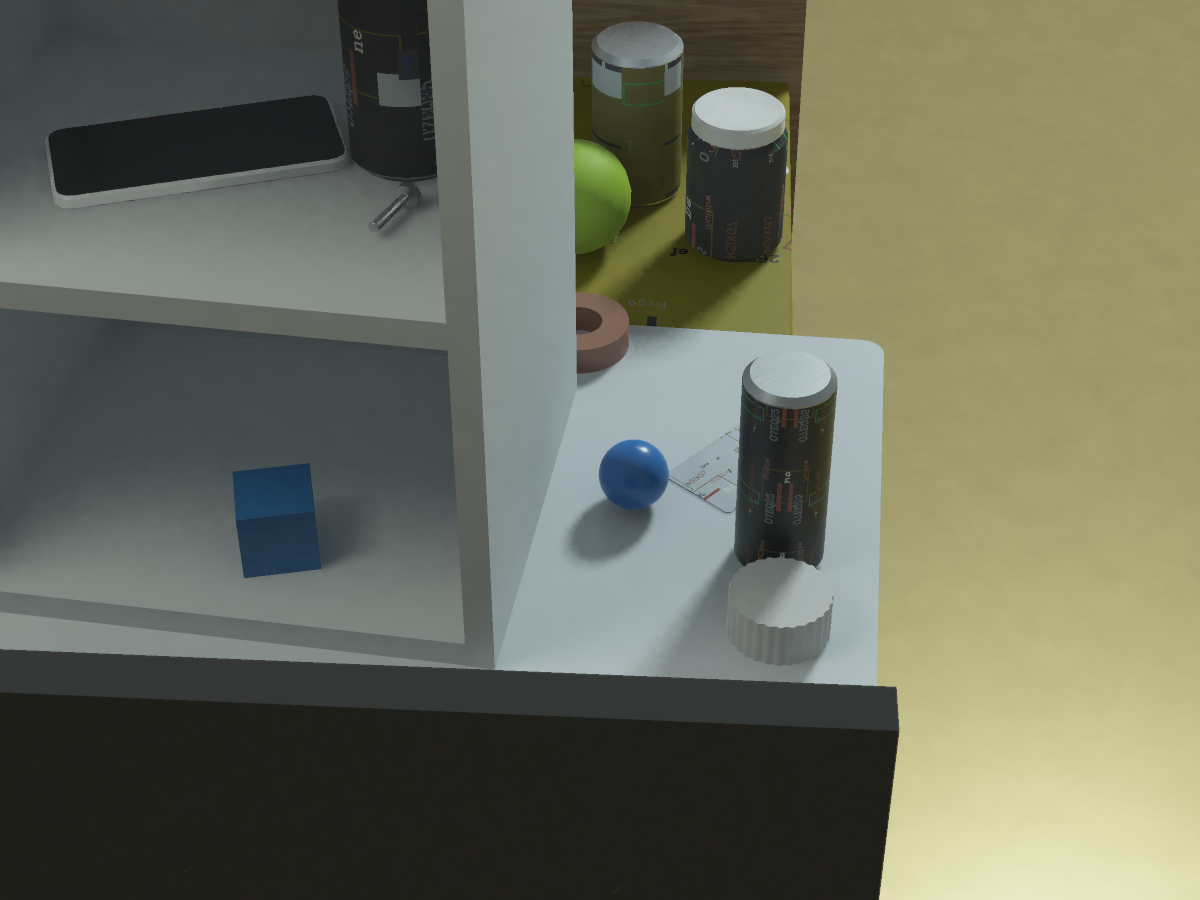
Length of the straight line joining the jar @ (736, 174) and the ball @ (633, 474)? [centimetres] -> 29.0
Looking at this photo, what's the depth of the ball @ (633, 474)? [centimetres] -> 126.6
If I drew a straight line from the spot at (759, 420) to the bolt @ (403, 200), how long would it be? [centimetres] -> 23.1
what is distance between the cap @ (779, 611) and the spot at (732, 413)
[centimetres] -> 22.2
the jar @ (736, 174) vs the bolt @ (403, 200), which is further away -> jar
